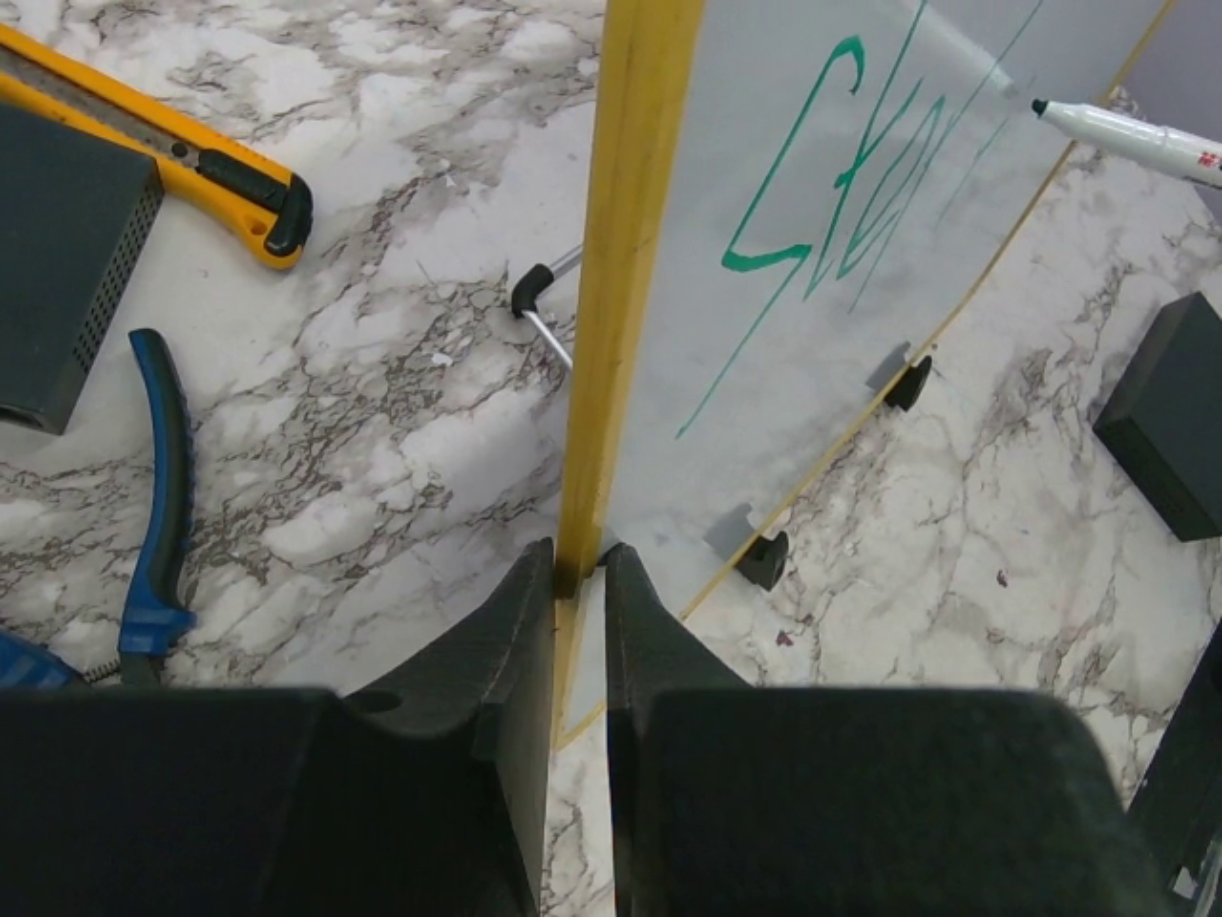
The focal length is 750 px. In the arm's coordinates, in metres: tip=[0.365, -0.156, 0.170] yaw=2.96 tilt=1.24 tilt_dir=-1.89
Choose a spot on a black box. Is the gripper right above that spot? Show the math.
Black box: pixel (67, 249)
Spot straight below the gripper: (583, 562)
Error right in the image ≈ -0.140 m
Error up in the image ≈ 0.118 m
Image right, in the arm's axes = (cos(yaw), sin(yaw)) = (cos(2.96), sin(2.96)) = (-0.984, 0.181)
Image up, in the arm's axes = (-sin(yaw), cos(yaw)) = (-0.181, -0.984)
Move = error right × image right + error up × image up = -0.140 × (-0.984, 0.181) + 0.118 × (-0.181, -0.984) = (0.116, -0.141) m
Goal = tip + move = (0.365, -0.156) + (0.116, -0.141) = (0.481, -0.297) m
Length of the move = √(0.116² + (-0.141)²) = 0.183 m
Lined up (within 0.02 m)? 0.183 ≥ 0.02, so no
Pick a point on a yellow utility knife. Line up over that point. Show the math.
Yellow utility knife: pixel (172, 153)
Spot straight below the gripper: (583, 562)
Error right in the image ≈ -0.119 m
Error up in the image ≈ 0.169 m
Image right, in the arm's axes = (cos(yaw), sin(yaw)) = (cos(2.96), sin(2.96)) = (-0.984, 0.181)
Image up, in the arm's axes = (-sin(yaw), cos(yaw)) = (-0.181, -0.984)
Move = error right × image right + error up × image up = -0.119 × (-0.984, 0.181) + 0.169 × (-0.181, -0.984) = (0.087, -0.188) m
Goal = tip + move = (0.365, -0.156) + (0.087, -0.188) = (0.452, -0.344) m
Length of the move = √(0.087² + (-0.188)²) = 0.207 m
Lined up already (within 0.02 m)? 0.207 ≥ 0.02, so no
